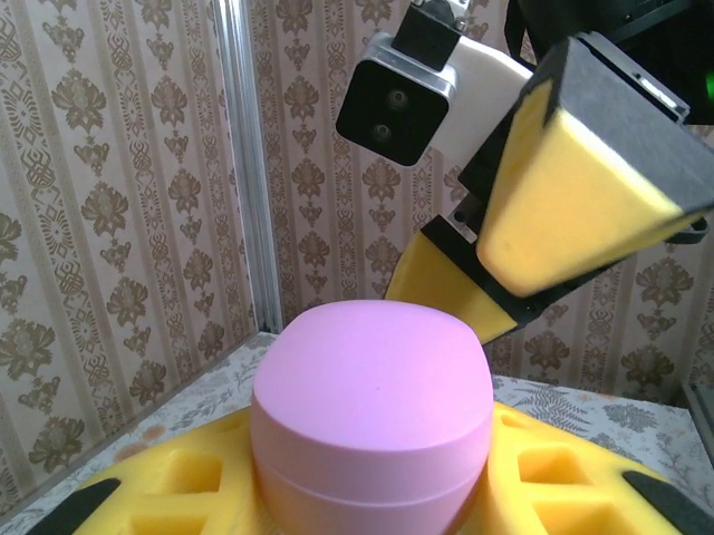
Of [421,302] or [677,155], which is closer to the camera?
[677,155]

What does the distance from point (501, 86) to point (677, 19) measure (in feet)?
0.309

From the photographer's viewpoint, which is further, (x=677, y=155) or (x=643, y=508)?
(x=677, y=155)

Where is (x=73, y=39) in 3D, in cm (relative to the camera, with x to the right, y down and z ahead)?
(-34.7, -27.6, 51.8)

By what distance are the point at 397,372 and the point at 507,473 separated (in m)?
0.024

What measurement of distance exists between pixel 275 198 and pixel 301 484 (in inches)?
31.29

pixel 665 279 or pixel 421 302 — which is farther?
pixel 665 279

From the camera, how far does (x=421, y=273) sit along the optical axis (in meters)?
0.179

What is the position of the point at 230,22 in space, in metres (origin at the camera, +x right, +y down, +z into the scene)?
(-0.218, -0.410, 0.720)

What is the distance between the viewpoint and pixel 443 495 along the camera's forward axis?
0.066m

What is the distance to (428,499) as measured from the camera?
65mm

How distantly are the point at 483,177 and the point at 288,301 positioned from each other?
758 millimetres

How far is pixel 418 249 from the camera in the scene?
185 millimetres

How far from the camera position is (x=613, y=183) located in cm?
9.2

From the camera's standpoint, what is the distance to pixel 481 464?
0.072 meters

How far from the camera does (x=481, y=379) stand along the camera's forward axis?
0.256ft

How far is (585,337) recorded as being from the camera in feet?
2.204
